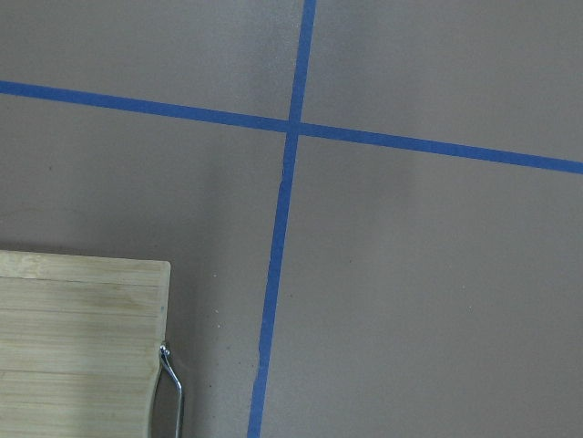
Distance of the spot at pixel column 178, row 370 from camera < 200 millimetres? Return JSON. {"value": false}
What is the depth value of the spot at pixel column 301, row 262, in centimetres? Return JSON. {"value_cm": 35.0}
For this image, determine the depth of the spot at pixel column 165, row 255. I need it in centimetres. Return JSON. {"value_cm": 34.0}
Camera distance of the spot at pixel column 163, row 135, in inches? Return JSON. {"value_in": 13.6}
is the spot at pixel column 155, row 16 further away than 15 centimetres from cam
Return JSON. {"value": true}
